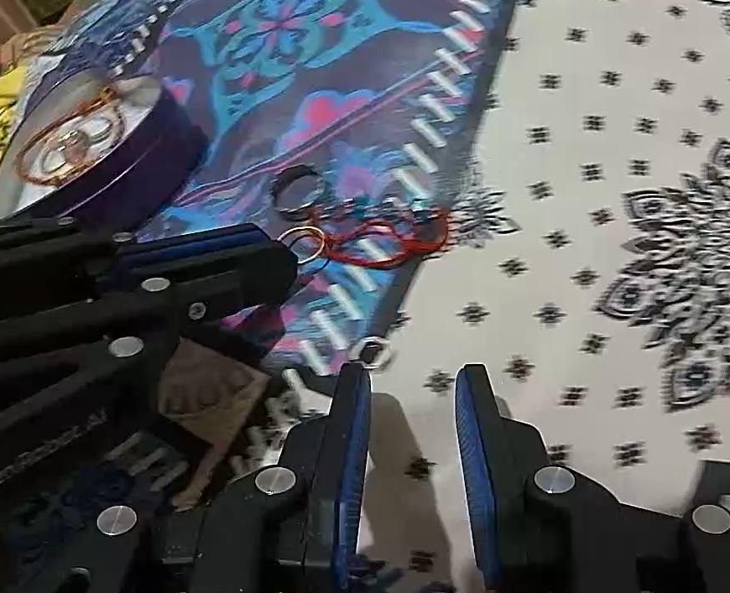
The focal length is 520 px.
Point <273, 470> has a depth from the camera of 8.5 cm.
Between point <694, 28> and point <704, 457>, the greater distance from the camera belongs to point <694, 28>.
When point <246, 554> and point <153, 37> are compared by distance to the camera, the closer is point <246, 554>.
